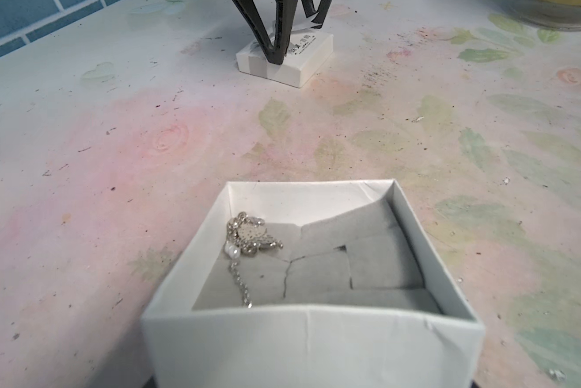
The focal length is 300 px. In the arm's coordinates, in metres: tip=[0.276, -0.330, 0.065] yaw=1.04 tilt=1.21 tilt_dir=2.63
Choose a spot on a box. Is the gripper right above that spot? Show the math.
Box: pixel (388, 382)
Going straight down, the gripper lands at: (312, 380)
Offset right in the image ≈ 0.018 m
Offset up in the image ≈ -0.015 m
Image right, in the arm's axes = (cos(yaw), sin(yaw)) = (cos(1.04), sin(1.04)) = (0.506, 0.862)
Image up, in the arm's axes = (-sin(yaw), cos(yaw)) = (-0.862, 0.506)
Move = offset right × image right + offset up × image up = 0.018 × (0.506, 0.862) + (-0.015) × (-0.862, 0.506) = (0.022, 0.008) m
Target = tip + move = (0.276, -0.330) + (0.022, 0.008) = (0.298, -0.322) m
Distance to move = √(0.022² + 0.008²) = 0.023 m
Lined up (within 0.02 m)? 0.023 ≥ 0.02, so no
